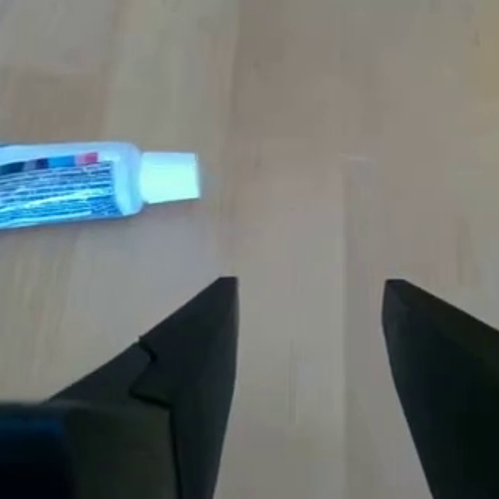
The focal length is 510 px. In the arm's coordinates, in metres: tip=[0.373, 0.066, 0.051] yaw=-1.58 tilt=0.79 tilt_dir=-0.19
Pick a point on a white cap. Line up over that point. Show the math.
White cap: at (169, 176)
Going straight down, the gripper lands at: (266, 351)
Gap right in the picture ≈ -0.037 m
Gap up in the picture ≈ 0.055 m
Picture right, in the arm's axes = (cos(yaw), sin(yaw)) = (cos(-1.58), sin(-1.58)) = (-0.009, -1.000)
Picture up, in the arm's axes = (-sin(yaw), cos(yaw)) = (1.000, -0.009)
Move = gap right × picture right + gap up × picture up = -0.037 × (-0.009, -1.000) + 0.055 × (1.000, -0.009) = (0.055, 0.037) m
Target = tip + move = (0.373, 0.066) + (0.055, 0.037) = (0.428, 0.103) m
Distance to move = √(0.055² + 0.037²) = 0.066 m
Lined up before the move (within 0.02 m)? 0.066 ≥ 0.02, so no
